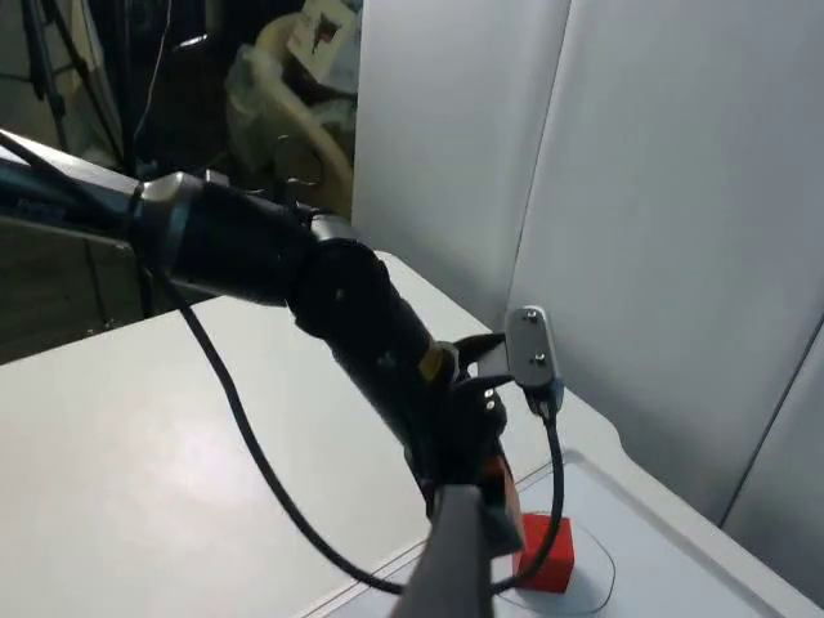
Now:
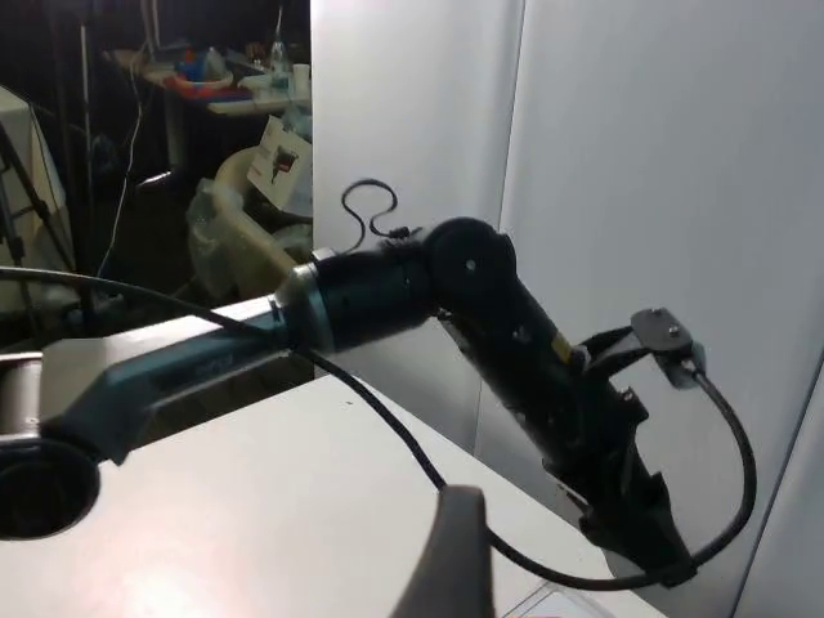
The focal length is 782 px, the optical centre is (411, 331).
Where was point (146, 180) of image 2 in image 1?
[182, 43]
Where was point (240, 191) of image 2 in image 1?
[279, 59]
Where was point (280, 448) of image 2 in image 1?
hidden
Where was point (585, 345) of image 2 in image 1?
moved
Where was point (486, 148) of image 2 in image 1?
[541, 27]
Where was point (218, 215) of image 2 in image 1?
[256, 84]
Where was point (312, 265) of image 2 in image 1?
moved
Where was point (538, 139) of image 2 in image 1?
[597, 20]
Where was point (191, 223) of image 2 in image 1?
[229, 91]
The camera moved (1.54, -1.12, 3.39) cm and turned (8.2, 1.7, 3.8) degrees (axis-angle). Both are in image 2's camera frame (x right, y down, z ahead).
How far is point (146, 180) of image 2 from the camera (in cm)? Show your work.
Same point in image 1: (182, 43)
Lens distortion: small
With the camera's turn undone = (182, 43) rotated by (-8.2, -1.7, -3.8) degrees = (152, 178)
Shift in x = 152 − 146 = 6 px, too small to triangulate
Estimated depth ≈ 345.5 cm
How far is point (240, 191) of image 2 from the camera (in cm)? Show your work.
Same point in image 1: (279, 59)
Lens distortion: small
With the camera's turn undone = (279, 59) rotated by (-8.2, -1.7, -3.8) degrees = (247, 188)
Shift in x = 247 − 240 = 7 px, too small to triangulate
Estimated depth ≈ 223.0 cm
